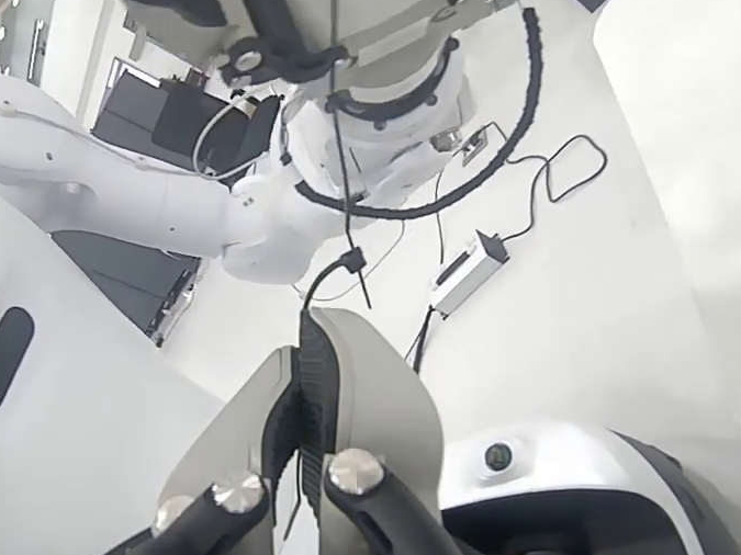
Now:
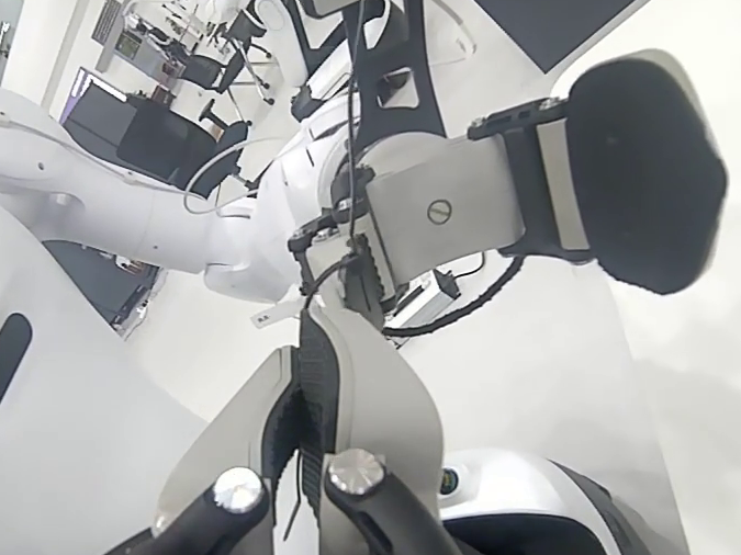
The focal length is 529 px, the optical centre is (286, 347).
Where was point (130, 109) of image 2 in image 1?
[162, 93]
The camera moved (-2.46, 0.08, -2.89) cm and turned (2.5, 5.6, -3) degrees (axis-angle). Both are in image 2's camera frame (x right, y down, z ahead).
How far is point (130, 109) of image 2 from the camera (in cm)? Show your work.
In image 1: (162, 93)
Lens distortion: small
Corrected for the turn = (162, 93) rotated by (-2.5, -5.6, 3) degrees = (122, 107)
Shift in x = 122 − 130 = -8 px, too small to triangulate
Depth ≈ 297.6 cm
